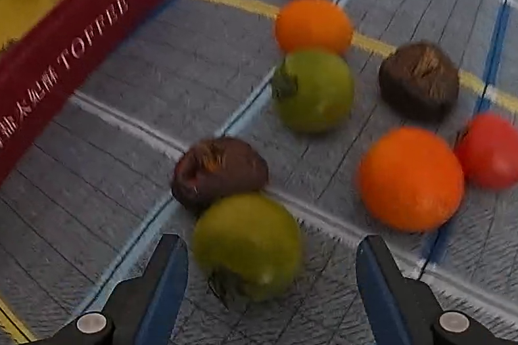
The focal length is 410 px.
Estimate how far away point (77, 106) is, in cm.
20.3
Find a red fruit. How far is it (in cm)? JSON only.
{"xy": [490, 149], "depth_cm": 14.3}
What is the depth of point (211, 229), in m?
0.13
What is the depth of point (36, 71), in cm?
17.8
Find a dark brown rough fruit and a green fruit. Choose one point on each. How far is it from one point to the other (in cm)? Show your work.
Dark brown rough fruit: at (417, 75), depth ≈ 17.1 cm
Green fruit: at (246, 238), depth ≈ 12.1 cm
Difference in the image plane ≈ 9.4 cm
Depth difference = 17.1 − 12.1 = 5.0 cm
Straight-line distance = √(difference in the image plane² + depth difference²) = √(9.4² + 5.0²) = 10.6 cm
